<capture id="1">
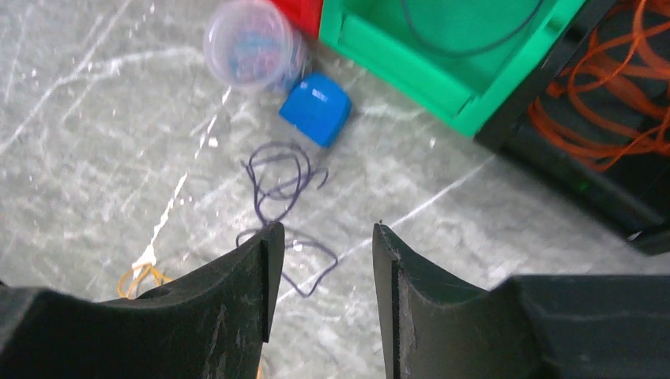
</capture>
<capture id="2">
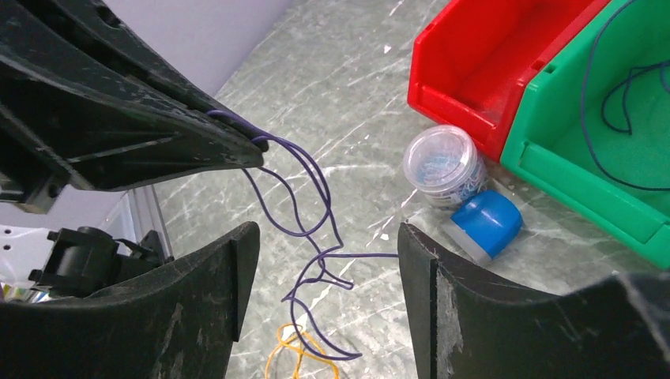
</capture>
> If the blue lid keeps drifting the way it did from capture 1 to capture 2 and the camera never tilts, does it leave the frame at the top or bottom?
Bottom
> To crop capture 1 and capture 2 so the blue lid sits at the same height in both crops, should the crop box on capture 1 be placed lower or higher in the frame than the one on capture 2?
Higher
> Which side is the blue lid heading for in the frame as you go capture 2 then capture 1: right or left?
Left
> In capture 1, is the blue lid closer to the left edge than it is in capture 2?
Yes
